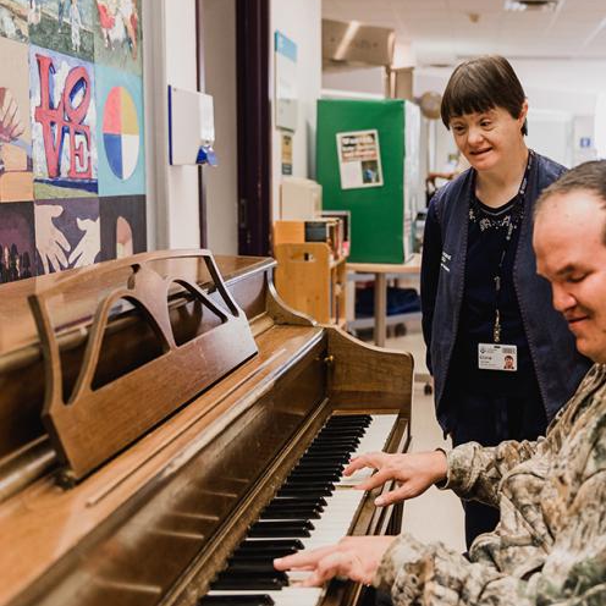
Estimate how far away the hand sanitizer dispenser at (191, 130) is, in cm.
313.7
